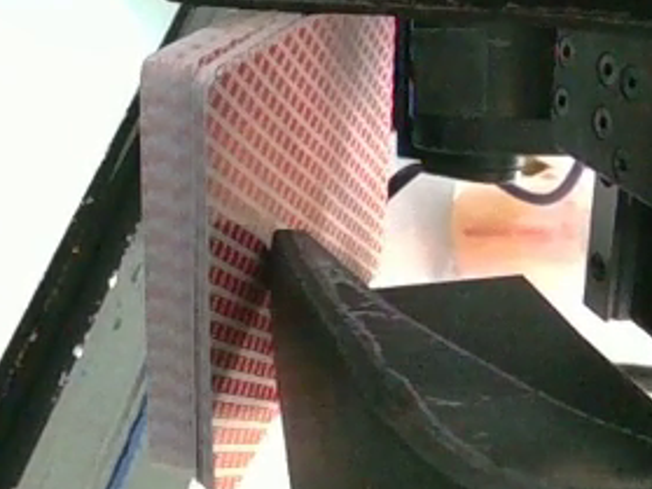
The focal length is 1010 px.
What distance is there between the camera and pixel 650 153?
0.591 feet

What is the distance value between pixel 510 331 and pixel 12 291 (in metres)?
0.20

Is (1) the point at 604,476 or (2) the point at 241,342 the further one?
(2) the point at 241,342

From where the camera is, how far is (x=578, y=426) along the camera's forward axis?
0.08 m

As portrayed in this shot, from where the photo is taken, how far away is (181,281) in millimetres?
133

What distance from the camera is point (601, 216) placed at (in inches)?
8.04

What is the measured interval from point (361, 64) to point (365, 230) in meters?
0.03

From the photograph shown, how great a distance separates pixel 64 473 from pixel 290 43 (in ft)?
0.87

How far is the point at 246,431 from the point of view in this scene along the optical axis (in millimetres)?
150

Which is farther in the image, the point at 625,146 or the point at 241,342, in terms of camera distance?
the point at 625,146

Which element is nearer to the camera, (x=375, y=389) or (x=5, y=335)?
(x=375, y=389)

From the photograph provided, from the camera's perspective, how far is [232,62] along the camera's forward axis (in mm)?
127

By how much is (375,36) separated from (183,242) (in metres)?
0.07

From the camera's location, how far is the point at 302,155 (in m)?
0.16

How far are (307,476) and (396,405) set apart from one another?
1.50 inches

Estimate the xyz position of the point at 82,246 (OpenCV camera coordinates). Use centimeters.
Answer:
(-9.3, 0.1, 37.8)

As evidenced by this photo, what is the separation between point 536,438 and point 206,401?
0.226 feet

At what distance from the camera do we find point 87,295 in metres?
0.38

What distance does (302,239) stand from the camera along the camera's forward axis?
13.5 cm

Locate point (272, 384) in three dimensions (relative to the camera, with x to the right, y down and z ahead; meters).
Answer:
(-0.009, 0.021, 0.156)

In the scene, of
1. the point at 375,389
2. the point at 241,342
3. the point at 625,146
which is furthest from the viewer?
the point at 625,146

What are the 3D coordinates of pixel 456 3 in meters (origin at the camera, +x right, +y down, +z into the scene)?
(0.018, -0.035, 0.147)

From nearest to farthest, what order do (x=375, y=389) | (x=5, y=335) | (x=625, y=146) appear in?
(x=375, y=389) < (x=625, y=146) < (x=5, y=335)
